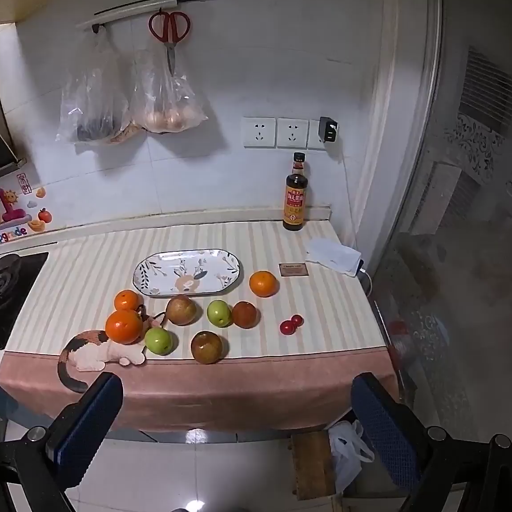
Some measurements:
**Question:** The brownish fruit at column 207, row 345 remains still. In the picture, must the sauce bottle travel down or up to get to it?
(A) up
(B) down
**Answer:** B

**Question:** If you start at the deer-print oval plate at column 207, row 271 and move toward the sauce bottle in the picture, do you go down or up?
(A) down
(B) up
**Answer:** B

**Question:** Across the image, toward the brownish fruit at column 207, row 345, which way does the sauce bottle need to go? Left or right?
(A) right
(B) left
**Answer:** B

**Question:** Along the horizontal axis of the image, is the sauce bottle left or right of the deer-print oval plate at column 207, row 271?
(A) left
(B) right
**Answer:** B

